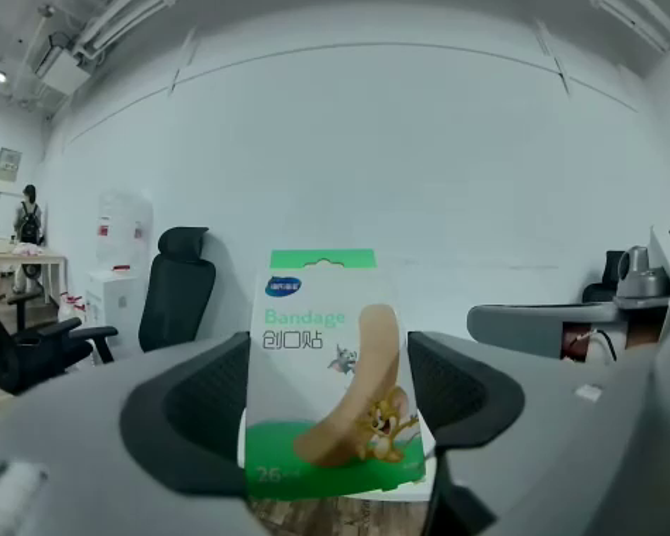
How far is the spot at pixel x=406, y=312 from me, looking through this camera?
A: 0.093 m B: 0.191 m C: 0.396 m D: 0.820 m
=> D
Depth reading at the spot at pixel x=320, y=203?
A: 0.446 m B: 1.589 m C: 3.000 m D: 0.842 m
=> D
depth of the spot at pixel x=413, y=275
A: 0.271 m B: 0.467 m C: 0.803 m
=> C
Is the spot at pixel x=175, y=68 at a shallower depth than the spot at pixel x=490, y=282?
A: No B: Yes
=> A
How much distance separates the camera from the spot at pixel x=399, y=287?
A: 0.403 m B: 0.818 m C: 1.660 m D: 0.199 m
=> B
